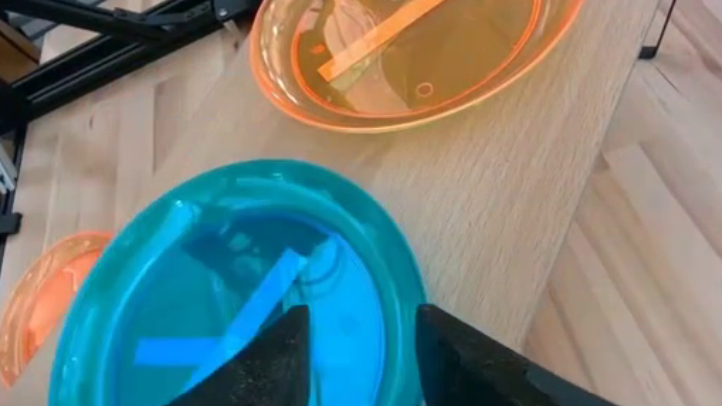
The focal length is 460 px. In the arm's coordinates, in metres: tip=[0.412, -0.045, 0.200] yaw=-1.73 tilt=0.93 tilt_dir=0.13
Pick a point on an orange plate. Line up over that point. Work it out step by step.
Orange plate: pixel (48, 284)
Going straight down, the gripper lands at: (411, 371)
Error right in the picture ≈ -0.372 m
Error up in the picture ≈ 0.148 m
Picture right, in the arm's axes = (cos(yaw), sin(yaw)) = (cos(-1.73), sin(-1.73)) = (-0.159, -0.987)
Picture up, in the arm's axes = (-sin(yaw), cos(yaw)) = (0.987, -0.159)
Move = error right * picture right + error up * picture up = -0.372 * (-0.159, -0.987) + 0.148 * (0.987, -0.159) = (0.205, 0.344) m
New position = tip + move = (0.412, -0.045) + (0.205, 0.344) = (0.617, 0.299) m
Distance to move = sqrt(0.205^2 + 0.344^2) = 0.400 m
Lined up before the move (within 0.02 m)? 0.400 >= 0.02, so no
